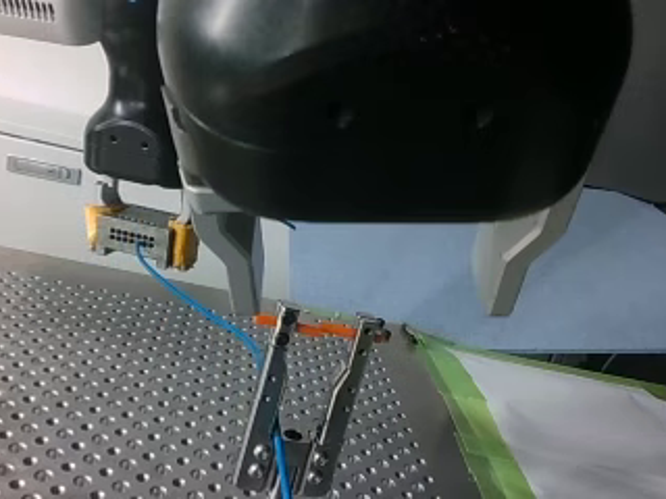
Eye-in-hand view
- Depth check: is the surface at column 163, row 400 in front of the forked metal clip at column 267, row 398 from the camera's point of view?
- no
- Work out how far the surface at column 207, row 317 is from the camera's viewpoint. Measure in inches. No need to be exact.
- 23 in
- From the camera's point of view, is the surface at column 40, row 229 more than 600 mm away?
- yes
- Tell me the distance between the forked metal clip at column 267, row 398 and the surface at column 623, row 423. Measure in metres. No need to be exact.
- 0.53 m
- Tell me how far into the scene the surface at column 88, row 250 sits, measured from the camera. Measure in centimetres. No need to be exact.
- 112 cm
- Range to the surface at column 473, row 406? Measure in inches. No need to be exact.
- 22 in
